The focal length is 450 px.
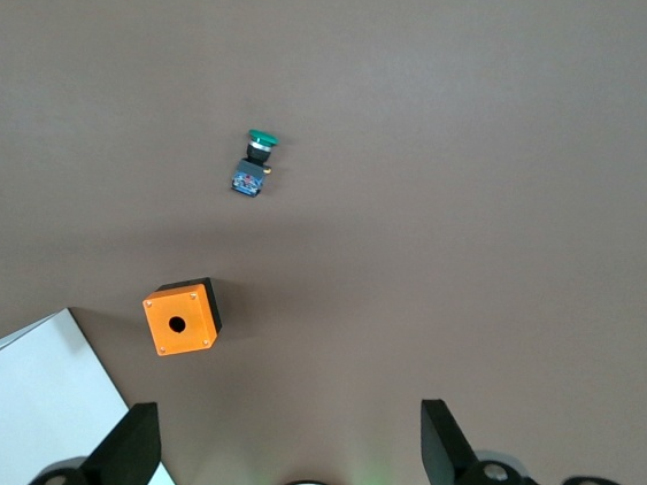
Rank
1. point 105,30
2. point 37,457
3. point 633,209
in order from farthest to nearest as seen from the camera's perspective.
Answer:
point 633,209
point 105,30
point 37,457

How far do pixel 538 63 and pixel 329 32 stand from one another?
25.7 centimetres

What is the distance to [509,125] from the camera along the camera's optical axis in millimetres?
559

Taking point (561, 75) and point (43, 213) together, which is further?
point (43, 213)

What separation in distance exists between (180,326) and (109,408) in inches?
6.98

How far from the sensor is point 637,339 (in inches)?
24.39

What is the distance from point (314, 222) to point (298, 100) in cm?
15.6

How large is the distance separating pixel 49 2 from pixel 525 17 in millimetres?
575

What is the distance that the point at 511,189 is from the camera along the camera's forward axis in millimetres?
576

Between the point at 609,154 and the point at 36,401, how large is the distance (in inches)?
29.72

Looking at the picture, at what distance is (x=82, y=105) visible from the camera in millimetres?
563

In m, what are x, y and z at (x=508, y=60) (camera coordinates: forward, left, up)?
(0.542, -0.225, 0.222)

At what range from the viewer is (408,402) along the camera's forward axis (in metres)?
0.648

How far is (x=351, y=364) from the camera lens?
63.6 centimetres

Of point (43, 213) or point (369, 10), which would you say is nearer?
point (369, 10)

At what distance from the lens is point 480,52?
1.772 ft

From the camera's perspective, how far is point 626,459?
662 mm

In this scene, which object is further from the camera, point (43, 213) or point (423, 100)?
point (43, 213)

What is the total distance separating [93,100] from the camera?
0.562 meters

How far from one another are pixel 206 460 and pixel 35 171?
0.484m

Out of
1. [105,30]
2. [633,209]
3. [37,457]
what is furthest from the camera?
[633,209]

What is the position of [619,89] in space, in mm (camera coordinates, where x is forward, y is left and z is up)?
(546, -365, 189)

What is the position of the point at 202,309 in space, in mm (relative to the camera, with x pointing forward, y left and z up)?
(558, 152, -85)
